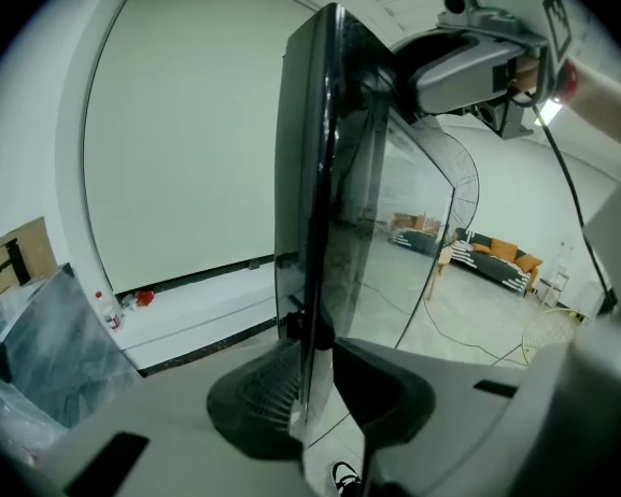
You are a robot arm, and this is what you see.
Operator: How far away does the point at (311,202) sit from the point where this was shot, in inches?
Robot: From the viewpoint of this photo, the point at (311,202) is 3.1 in away.
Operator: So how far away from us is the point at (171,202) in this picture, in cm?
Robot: From the viewpoint of this photo, the point at (171,202) is 65.7 cm away.
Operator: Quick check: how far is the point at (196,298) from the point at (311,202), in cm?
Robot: From the point at (196,298) to the point at (311,202) it is 105.3 cm.
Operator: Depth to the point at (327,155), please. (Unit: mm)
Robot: The point at (327,155) lies at roughly 71 mm from the camera.
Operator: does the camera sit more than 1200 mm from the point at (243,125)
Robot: No.
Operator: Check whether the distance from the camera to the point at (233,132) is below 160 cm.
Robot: Yes.
